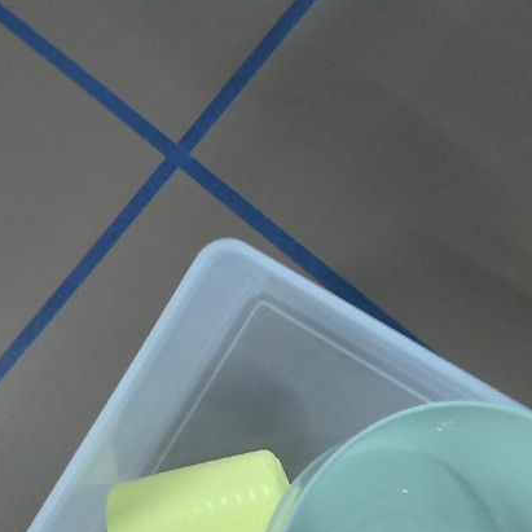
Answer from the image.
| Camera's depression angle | 80° |
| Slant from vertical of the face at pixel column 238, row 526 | 66° |
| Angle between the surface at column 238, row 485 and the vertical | 45° |
